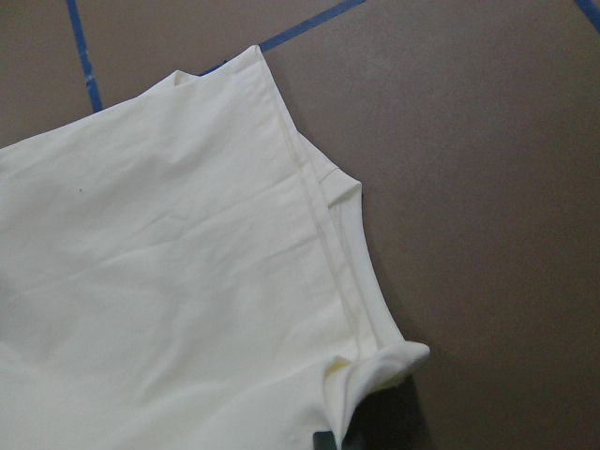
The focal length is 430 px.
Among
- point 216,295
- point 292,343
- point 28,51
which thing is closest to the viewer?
point 292,343

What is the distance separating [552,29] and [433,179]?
144mm

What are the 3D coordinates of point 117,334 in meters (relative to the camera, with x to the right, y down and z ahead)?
(-0.138, 0.083, 0.327)

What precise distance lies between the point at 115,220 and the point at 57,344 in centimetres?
10.4

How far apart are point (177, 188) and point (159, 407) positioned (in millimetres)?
164

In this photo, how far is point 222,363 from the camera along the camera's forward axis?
0.30 m

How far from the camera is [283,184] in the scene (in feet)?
1.08

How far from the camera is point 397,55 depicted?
1.118ft

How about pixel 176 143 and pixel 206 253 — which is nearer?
pixel 206 253

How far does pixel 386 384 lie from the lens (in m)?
0.25

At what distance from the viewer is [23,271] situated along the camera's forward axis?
36.2cm

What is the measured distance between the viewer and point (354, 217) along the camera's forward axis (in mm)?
310

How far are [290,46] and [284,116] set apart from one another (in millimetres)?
68

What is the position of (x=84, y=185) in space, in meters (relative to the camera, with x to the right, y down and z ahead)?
(-0.186, -0.033, 0.373)

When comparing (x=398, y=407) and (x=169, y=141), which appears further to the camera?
(x=169, y=141)

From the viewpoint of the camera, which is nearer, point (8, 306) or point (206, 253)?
point (206, 253)

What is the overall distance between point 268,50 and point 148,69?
0.374 ft

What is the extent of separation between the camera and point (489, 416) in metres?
0.26

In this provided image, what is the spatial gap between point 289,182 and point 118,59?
22.0cm

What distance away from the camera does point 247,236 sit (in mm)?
326

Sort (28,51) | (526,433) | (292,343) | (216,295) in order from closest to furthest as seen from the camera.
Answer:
(526,433) → (292,343) → (216,295) → (28,51)

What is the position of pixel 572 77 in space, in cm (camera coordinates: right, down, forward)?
(19.0, -10.3, 30.3)

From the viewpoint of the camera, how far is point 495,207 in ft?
0.95
